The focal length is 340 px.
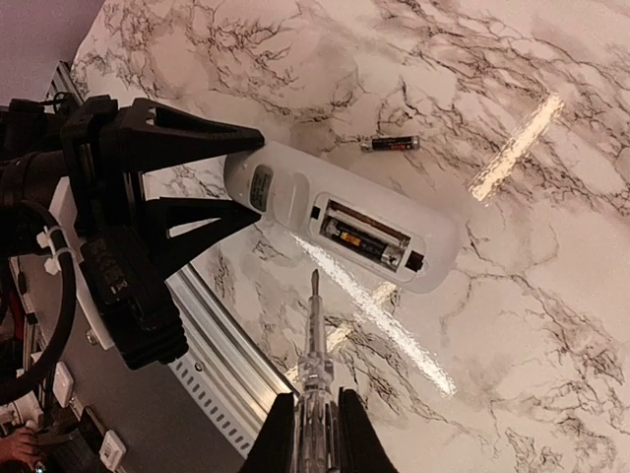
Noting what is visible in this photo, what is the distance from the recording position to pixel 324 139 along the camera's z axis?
0.26 meters

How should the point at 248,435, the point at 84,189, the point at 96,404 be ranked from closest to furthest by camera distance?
1. the point at 84,189
2. the point at 248,435
3. the point at 96,404

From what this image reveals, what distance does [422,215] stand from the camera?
154mm

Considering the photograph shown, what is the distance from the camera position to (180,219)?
0.696 feet

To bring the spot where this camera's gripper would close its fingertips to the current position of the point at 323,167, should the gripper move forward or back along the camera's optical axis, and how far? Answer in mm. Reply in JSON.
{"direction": "forward", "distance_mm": 79}

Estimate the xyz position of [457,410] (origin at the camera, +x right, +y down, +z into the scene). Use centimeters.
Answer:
(11.7, 13.7, 22.3)

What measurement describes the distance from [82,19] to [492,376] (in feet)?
2.55

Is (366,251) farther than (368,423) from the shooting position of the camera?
Yes

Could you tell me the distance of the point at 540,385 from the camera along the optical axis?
0.19 m

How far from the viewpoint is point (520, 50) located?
18.4 cm

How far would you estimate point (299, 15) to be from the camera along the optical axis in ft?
0.84

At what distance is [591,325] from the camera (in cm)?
17.6

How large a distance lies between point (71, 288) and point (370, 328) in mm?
211

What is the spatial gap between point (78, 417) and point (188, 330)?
52.3cm

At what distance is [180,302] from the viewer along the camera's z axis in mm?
344

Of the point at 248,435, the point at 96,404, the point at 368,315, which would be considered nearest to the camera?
the point at 368,315

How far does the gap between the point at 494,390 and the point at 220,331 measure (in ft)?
0.83

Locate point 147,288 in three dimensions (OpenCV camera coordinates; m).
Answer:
(-0.050, 0.017, 0.098)

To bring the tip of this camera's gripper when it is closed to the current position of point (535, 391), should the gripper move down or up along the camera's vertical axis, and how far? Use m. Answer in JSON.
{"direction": "down", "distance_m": 0.066}

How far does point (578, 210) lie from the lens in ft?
0.58

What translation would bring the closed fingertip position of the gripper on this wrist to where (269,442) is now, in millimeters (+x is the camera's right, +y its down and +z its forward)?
(-11, -5, -28)

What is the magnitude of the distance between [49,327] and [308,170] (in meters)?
0.70

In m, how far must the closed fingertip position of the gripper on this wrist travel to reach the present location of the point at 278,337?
0.20

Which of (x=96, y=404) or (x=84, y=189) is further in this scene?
(x=96, y=404)

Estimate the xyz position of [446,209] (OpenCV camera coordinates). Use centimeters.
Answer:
(9.6, -1.7, 22.0)

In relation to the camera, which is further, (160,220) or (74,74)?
(74,74)

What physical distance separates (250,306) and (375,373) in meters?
0.12
